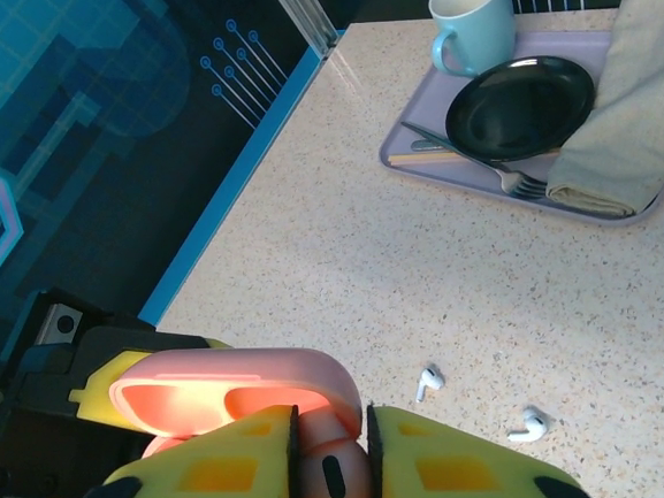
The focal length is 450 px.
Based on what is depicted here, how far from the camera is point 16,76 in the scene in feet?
1.73

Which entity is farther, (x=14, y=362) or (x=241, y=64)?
(x=241, y=64)

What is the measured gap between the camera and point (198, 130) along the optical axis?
0.71 metres

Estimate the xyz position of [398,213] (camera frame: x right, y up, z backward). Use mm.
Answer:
(78, 42, -534)

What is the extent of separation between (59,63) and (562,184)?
590 millimetres

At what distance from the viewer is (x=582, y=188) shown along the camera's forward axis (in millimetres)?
396

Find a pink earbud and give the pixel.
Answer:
(333, 482)

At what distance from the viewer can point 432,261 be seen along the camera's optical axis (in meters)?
0.48

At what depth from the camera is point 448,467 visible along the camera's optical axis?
0.07 meters

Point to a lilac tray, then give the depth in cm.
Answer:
(419, 167), 54.5 cm

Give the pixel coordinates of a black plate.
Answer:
(519,107)

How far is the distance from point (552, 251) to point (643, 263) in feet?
0.24

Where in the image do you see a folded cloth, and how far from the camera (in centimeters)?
[632,109], 40.3 centimeters

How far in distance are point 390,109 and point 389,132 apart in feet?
0.19

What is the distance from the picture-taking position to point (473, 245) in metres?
0.47

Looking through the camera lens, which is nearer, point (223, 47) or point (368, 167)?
point (368, 167)

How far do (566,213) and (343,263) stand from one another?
9.57 inches

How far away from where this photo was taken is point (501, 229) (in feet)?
1.51

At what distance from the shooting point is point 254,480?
6.1 centimetres

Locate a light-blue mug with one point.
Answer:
(471, 25)

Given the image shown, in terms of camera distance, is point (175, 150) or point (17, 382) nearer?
point (17, 382)

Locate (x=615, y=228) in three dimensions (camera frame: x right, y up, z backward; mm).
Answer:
(254, 19, -404)
